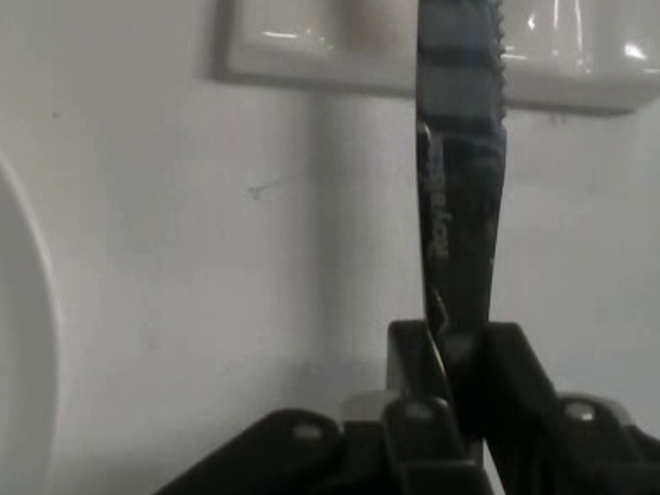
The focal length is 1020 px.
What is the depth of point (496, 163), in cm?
17.5
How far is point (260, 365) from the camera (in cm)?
23.8
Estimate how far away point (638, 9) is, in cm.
24.0
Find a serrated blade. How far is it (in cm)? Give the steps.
Pixel: (460, 70)
Opposite edges: (416, 86), (500, 84)
Size in the image = √((500 − 416)² + (86 − 84)²) = 84 px
Physical size ≈ 1.4 cm
Depth = focal length × physical size ÷ size in the image = 1020 × 1.4 ÷ 84 = 17.0 cm
